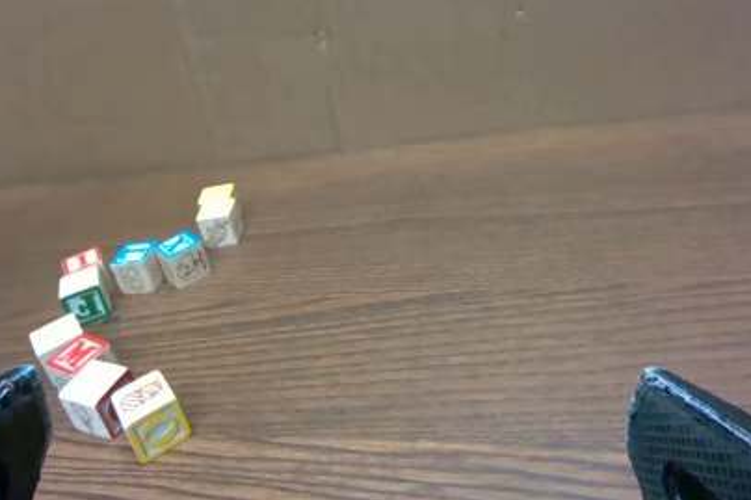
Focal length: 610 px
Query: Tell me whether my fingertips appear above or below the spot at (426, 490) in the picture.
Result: In the picture, the fingertips are above the spot at (426, 490).
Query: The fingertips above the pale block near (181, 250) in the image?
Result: No.
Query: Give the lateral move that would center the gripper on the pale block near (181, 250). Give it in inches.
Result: Estimate: 5 in left.
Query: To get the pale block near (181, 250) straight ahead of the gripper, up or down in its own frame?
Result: Shift down.
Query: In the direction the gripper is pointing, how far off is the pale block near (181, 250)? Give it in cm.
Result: Around 33 cm forward.
